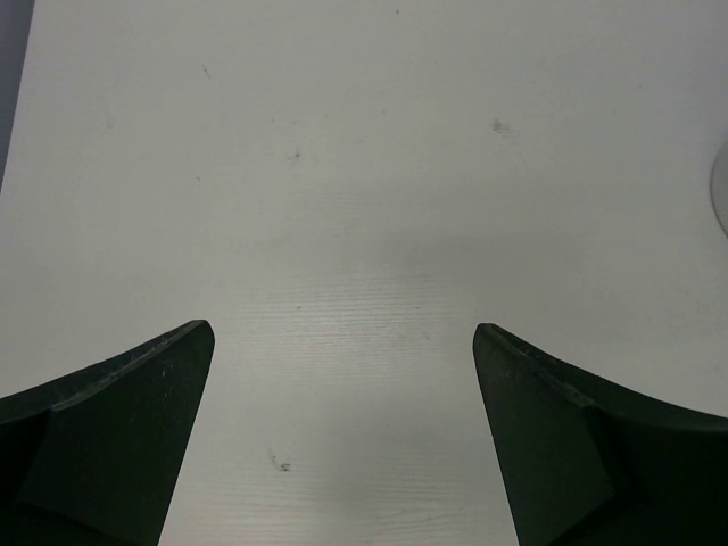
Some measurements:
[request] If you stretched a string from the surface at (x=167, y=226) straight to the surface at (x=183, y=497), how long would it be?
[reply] About 232 mm.
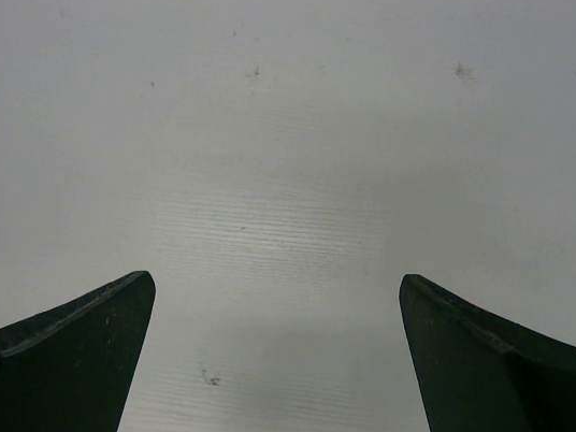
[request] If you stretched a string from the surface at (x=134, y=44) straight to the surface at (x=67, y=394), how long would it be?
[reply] About 370 mm.
